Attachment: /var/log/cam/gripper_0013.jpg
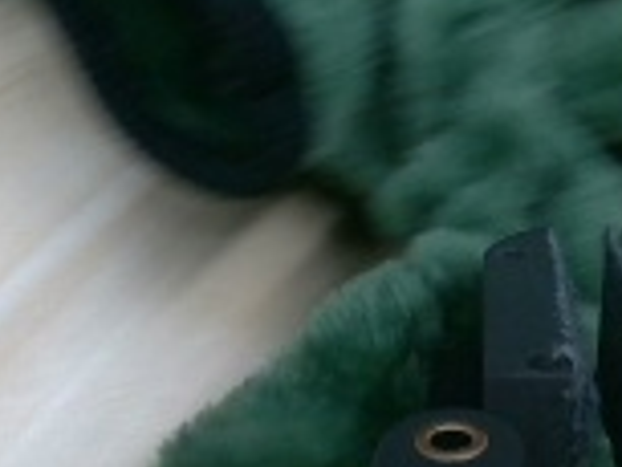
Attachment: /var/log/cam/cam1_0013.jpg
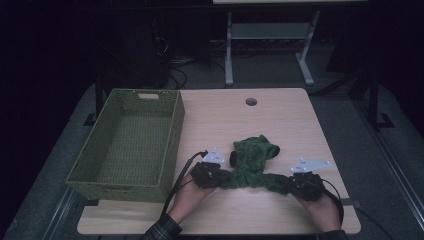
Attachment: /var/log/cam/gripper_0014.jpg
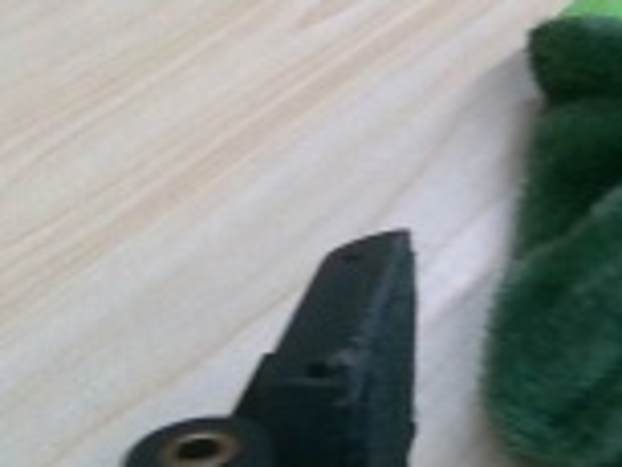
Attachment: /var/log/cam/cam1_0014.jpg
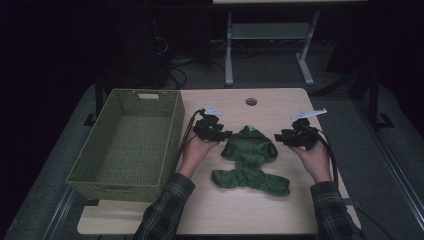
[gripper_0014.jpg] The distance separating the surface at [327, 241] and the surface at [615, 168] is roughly 6 cm.
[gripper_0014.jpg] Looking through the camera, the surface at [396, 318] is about 9 cm away.
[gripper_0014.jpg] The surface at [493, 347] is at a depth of 16 cm.
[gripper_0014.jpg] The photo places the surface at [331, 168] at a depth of 21 cm.
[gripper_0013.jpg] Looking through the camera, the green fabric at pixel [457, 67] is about 15 cm away.
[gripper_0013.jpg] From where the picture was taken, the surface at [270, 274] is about 16 cm away.
